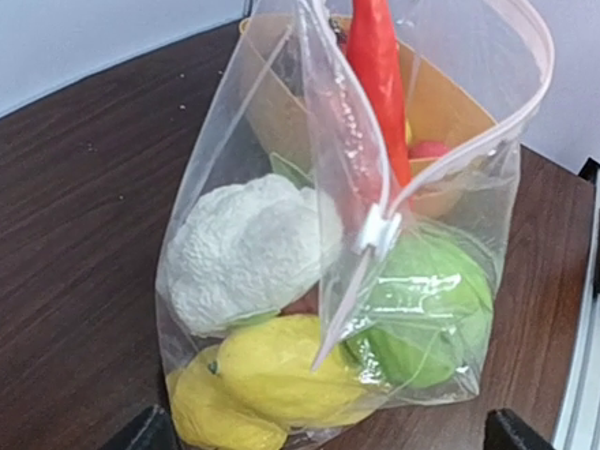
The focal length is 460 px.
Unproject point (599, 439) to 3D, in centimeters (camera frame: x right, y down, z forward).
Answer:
(26.6, 19.9, 32.3)

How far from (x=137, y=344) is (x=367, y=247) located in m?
0.26

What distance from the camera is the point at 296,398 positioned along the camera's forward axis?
0.21 meters

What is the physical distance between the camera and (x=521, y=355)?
384 mm

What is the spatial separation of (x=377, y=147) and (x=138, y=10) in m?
0.65

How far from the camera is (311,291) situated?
219mm

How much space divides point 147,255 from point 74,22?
1.291 feet

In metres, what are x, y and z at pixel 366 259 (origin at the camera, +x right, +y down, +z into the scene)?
(0.021, 0.011, 0.144)

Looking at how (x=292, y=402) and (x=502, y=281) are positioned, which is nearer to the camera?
(x=292, y=402)

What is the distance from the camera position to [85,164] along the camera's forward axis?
1.524 ft

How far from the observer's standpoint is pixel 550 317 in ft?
1.38

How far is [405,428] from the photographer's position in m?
0.32

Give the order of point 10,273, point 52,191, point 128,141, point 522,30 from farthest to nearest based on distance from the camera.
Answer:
1. point 128,141
2. point 52,191
3. point 10,273
4. point 522,30

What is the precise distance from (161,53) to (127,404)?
1.804 ft

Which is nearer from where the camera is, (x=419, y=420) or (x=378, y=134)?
(x=378, y=134)

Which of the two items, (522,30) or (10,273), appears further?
(10,273)

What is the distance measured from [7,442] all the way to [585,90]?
833mm

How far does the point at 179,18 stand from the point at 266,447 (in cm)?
70.9

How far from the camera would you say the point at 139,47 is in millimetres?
684

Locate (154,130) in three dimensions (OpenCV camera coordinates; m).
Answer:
(-0.176, -0.112, 0.527)

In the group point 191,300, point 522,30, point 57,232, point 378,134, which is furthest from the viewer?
point 57,232

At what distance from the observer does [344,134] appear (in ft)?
0.47

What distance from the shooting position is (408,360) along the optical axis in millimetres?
198
